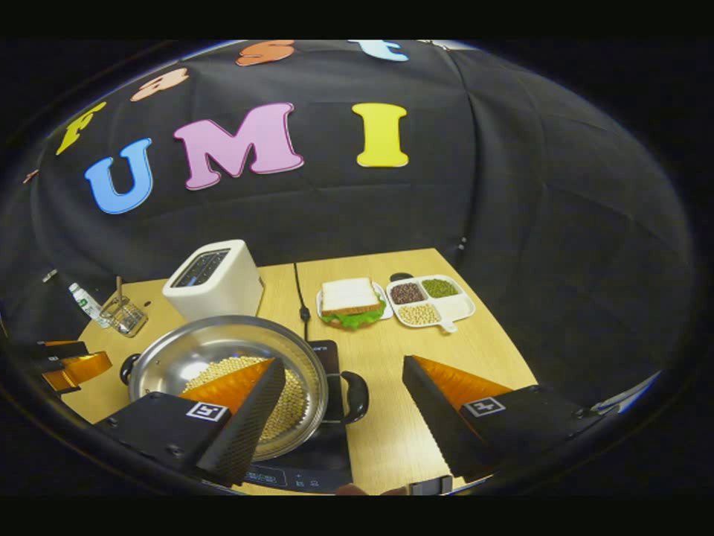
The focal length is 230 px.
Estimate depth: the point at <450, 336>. 13.8in.
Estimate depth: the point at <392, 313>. 16.0in.
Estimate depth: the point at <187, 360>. 8.3in.
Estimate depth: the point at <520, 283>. 24.8in.
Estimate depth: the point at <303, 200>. 23.9in.
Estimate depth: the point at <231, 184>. 20.7in.
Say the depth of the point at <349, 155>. About 21.3in from the camera.
